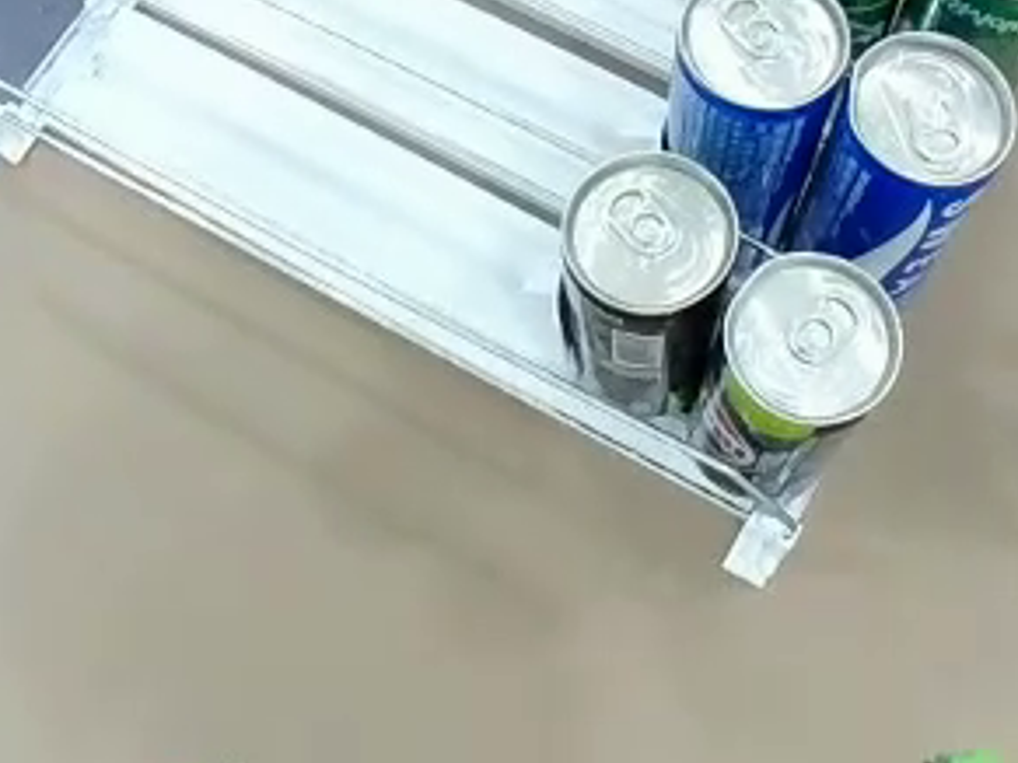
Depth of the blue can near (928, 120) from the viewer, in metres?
From the lens, the blue can near (928, 120) is about 0.353 metres away.
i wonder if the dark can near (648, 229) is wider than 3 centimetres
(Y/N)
Y
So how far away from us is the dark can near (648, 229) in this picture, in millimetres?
From the lens, the dark can near (648, 229) is about 364 millimetres away.
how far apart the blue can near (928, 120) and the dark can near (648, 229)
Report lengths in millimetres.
distance from the blue can near (928, 120) to the dark can near (648, 229) is roughly 88 millimetres
